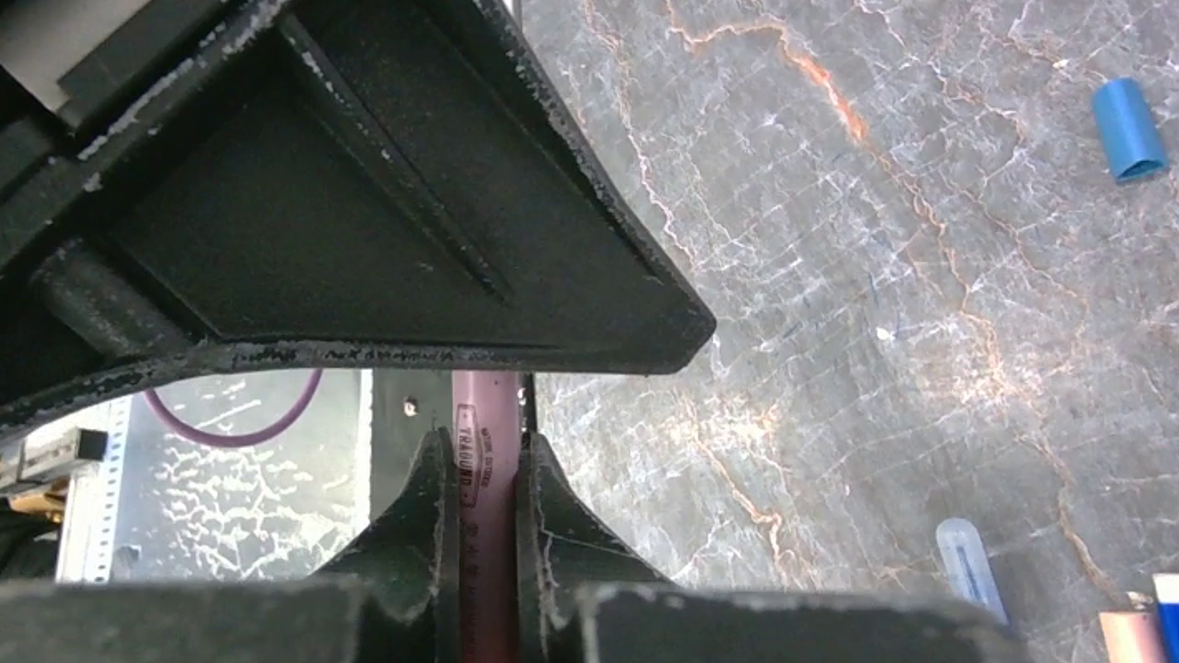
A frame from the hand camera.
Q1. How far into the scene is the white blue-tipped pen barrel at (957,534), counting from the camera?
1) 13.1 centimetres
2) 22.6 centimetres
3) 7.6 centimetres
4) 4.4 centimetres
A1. 2

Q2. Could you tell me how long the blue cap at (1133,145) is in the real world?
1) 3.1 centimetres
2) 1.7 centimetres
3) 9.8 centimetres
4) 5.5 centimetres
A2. 1

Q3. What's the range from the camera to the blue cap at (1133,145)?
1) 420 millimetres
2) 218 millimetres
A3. 2

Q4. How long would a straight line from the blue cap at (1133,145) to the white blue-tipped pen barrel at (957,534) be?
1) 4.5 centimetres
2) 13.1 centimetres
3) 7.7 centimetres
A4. 2

